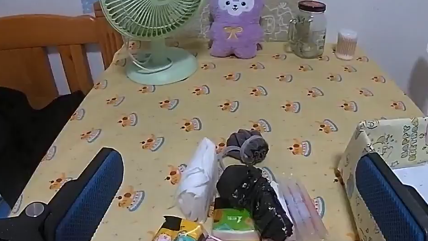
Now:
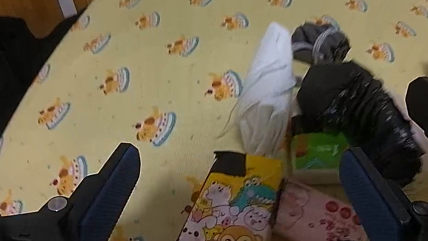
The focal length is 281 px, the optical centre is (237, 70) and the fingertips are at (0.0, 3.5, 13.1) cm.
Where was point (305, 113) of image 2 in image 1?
[221, 196]
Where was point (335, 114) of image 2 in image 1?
[237, 198]
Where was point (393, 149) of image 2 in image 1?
[269, 221]
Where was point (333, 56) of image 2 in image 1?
[254, 156]
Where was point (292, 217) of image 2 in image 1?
out of view
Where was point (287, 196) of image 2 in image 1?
out of view
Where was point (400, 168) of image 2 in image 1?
[276, 232]
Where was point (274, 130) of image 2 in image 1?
[197, 206]
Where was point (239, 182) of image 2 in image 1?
[175, 234]
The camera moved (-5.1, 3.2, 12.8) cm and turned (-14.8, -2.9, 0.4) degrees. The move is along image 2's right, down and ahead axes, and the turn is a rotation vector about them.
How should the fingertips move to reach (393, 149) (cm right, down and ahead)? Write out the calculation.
Match in image 1: (269, 221)
Lens distortion: too large to triangulate
Depth ≈ 14.7 cm
Right of the camera ≈ 9.5 cm
Down from the camera ≈ 4.8 cm
From the fingertips = (right, down, depth) - fingertips = (9.5, 4.8, 14.7) - (0.0, 3.5, 13.1) = (9.5, 1.3, 1.6) cm
Is that point where the fingertips would close? no
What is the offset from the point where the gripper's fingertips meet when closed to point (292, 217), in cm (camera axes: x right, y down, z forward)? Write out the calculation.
Match in image 1: out of view, so can't triangulate
Depth ≈ 16.1 cm
Right of the camera ≈ 3.5 cm
Down from the camera ≈ 9.5 cm
From the fingertips = (right, down, depth) - fingertips = (3.5, 9.5, 16.1) - (0.0, 3.5, 13.1) = (3.5, 6.0, 3.0) cm
Is that point where the fingertips would close? no
